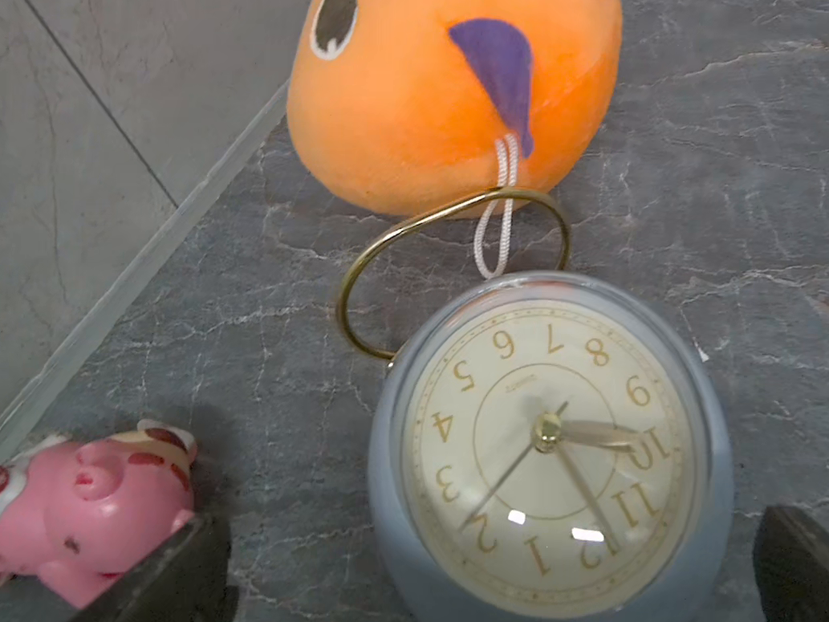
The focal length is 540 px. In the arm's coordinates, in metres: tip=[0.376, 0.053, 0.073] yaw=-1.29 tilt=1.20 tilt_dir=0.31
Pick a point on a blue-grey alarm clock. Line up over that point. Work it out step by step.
Blue-grey alarm clock: pixel (549, 498)
Spot straight below the gripper: (501, 577)
Offset right in the image ≈ 0.010 m
Offset up in the image ≈ 0.015 m
Image right, in the arm's axes = (cos(yaw), sin(yaw)) = (cos(-1.29), sin(-1.29)) = (0.277, -0.961)
Image up, in the arm's axes = (-sin(yaw), cos(yaw)) = (0.961, 0.277)
Move = offset right × image right + offset up × image up = 0.010 × (0.277, -0.961) + 0.015 × (0.961, 0.277) = (0.017, -0.005) m
Goal = tip + move = (0.376, 0.053) + (0.017, -0.005) = (0.393, 0.048) m
Distance to move = √(0.017² + (-0.005)²) = 0.018 m
Lined up already (within 0.02 m)? 0.018 < 0.02, so yes
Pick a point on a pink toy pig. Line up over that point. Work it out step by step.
Pink toy pig: pixel (86, 522)
Spot straight below the gripper: (501, 577)
Offset right in the image ≈ -0.105 m
Offset up in the image ≈ 0.017 m
Image right, in the arm's axes = (cos(yaw), sin(yaw)) = (cos(-1.29), sin(-1.29)) = (0.277, -0.961)
Image up, in the arm's axes = (-sin(yaw), cos(yaw)) = (0.961, 0.277)
Move = offset right × image right + offset up × image up = -0.105 × (0.277, -0.961) + 0.017 × (0.961, 0.277) = (-0.013, 0.106) m
Goal = tip + move = (0.376, 0.053) + (-0.013, 0.106) = (0.363, 0.159) m
Distance to move = √((-0.013)² + 0.106²) = 0.107 m
Lined up already (within 0.02 m)? 0.107 ≥ 0.02, so no
